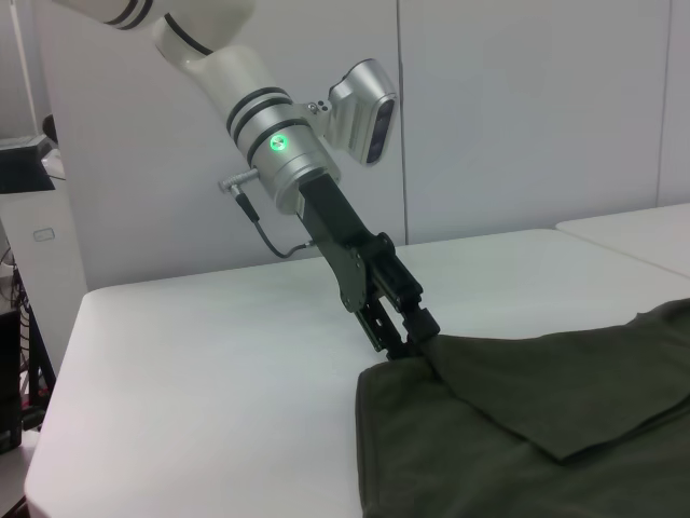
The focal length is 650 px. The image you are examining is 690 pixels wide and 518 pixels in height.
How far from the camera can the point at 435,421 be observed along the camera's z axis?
0.425 m

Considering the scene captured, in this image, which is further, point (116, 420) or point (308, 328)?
point (308, 328)

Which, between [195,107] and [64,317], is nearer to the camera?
[195,107]

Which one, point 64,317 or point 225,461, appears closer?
point 225,461

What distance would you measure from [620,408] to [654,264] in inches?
13.26

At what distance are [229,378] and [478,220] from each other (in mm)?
494

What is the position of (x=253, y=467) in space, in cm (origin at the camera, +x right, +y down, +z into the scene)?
(-5.8, 12.4, 39.3)

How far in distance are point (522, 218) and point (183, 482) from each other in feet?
2.159

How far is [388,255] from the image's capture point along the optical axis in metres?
0.483

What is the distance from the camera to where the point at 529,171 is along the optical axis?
0.897m

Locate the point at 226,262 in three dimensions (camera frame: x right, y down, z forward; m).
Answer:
(-0.154, 0.003, 0.809)

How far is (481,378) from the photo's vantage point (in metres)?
0.472

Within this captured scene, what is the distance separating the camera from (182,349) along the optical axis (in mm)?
568

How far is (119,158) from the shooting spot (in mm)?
736

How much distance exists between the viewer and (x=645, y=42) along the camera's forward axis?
88.8 centimetres

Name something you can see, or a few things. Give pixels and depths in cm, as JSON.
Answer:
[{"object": "cloth", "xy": [539, 433], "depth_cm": 40.2}]

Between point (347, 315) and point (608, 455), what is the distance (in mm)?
294

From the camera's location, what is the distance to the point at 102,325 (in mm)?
637
